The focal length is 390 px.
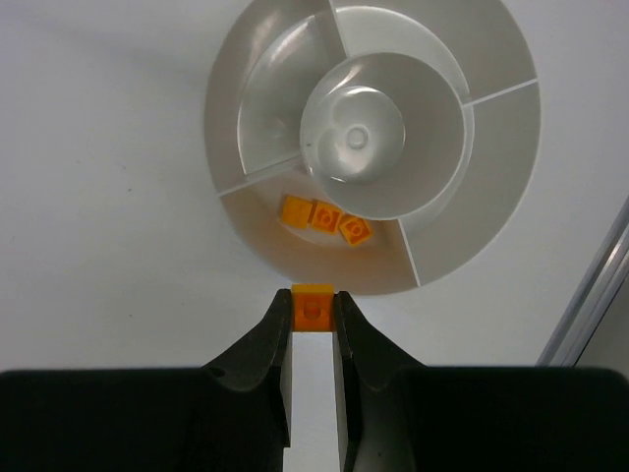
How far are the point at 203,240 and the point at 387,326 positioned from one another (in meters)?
0.150

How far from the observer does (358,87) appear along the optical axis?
0.227 metres

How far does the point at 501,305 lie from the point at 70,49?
13.40 inches

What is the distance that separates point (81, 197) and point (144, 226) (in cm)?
4.6

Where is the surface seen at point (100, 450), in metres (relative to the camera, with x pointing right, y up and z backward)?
(-0.017, -0.016, -0.030)

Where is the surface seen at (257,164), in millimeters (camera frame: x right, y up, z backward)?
(-40, 47, -241)

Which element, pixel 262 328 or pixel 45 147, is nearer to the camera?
pixel 262 328

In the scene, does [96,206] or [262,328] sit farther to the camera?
[96,206]

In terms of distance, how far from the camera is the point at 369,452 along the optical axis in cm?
6.0

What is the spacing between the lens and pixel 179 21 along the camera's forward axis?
233mm

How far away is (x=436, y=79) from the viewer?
14.2 centimetres

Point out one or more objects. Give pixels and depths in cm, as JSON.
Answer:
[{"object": "orange lego", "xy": [313, 307], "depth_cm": 13.6}, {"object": "dish", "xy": [511, 138], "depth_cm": 17.7}]

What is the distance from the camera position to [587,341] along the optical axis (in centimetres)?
30.6

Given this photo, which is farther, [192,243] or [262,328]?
[192,243]

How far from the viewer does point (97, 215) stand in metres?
0.265

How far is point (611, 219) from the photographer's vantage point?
276mm

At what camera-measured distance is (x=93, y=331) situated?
28.9cm

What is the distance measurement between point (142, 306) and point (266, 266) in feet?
0.321
